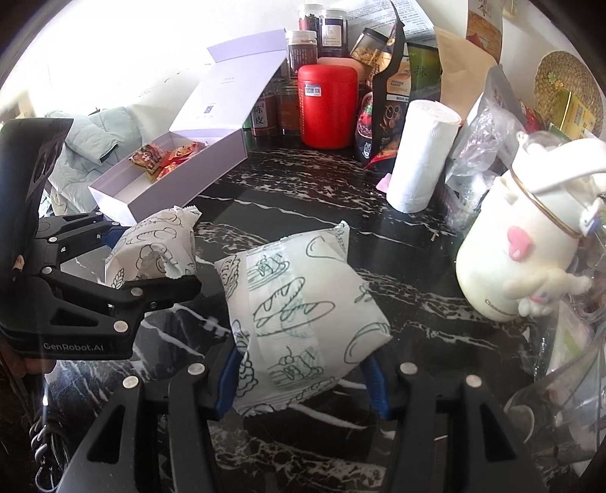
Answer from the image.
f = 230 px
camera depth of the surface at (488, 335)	15.6 cm.
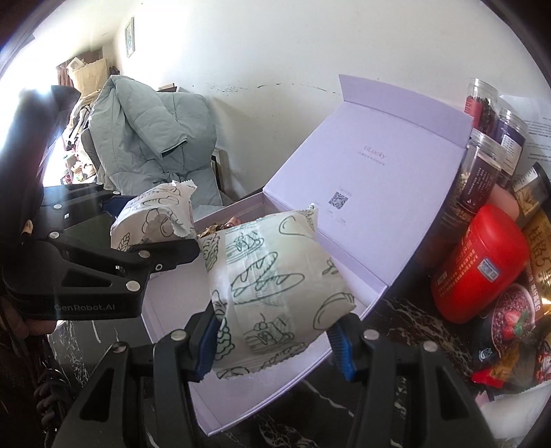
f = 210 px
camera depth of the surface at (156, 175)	63.4 cm.
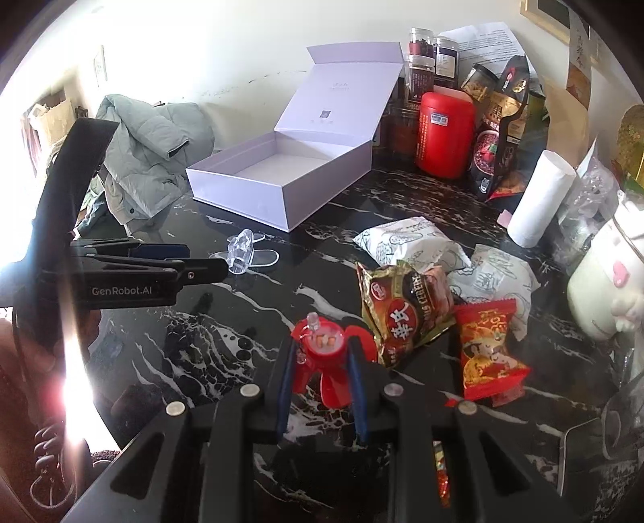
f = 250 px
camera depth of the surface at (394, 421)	6.6 cm.
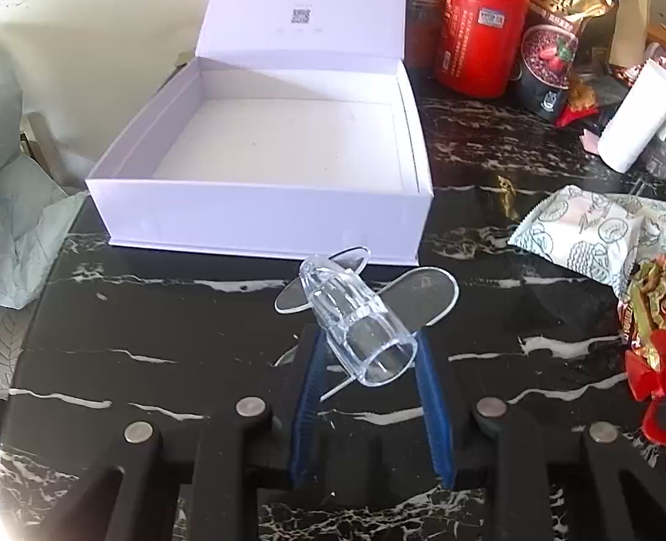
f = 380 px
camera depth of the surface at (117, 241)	24.9 cm.
